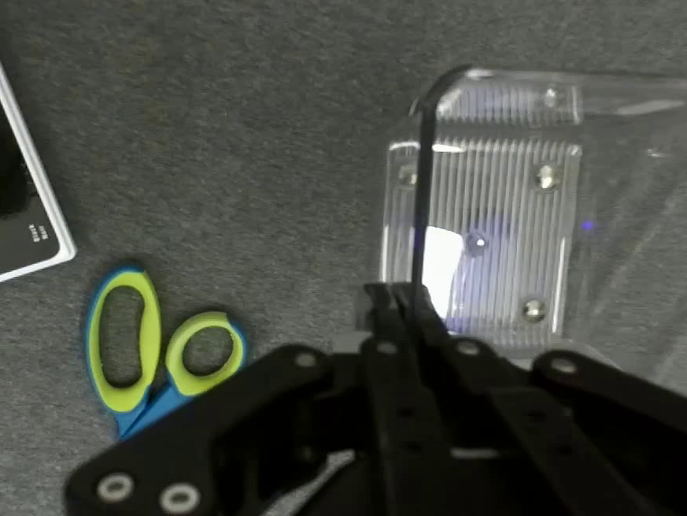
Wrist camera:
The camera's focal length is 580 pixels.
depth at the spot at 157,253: 28.9 cm
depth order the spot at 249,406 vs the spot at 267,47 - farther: The spot at 267,47
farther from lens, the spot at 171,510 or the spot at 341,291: The spot at 341,291
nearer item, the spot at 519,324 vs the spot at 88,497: The spot at 88,497
